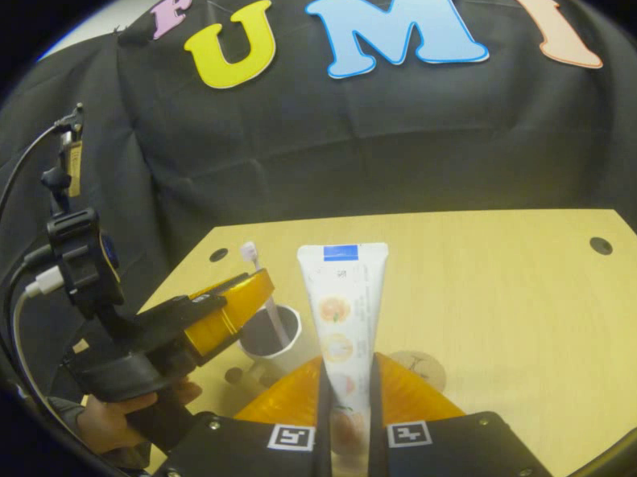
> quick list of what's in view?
tube, cup, toothbrush, two grippers, table, letters, hand
> Of the spot at pixel (351, 440) and the spot at pixel (334, 122), which sits deeper in the scene? Reply in plain English.
The spot at pixel (334, 122) is further.
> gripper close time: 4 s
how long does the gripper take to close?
The gripper takes 4 s to close.
> How much further away from here is the spot at pixel (260, 380) than the spot at pixel (423, 402) in inches? Reply in plain English.
My estimate is 8.2 inches.
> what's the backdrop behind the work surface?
black cloth with colorful letters
> Estimate the distance from the camera to the toothpaste at (344, 306). Measure in inches. Reply in plain English.
Close to 4.0 inches.
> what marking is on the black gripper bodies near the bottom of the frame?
black-and-white square fiducial tags
> closer one? the spot at pixel (344, 237) / the spot at pixel (405, 433)
Reply in plain English.
The spot at pixel (405, 433) is in front.
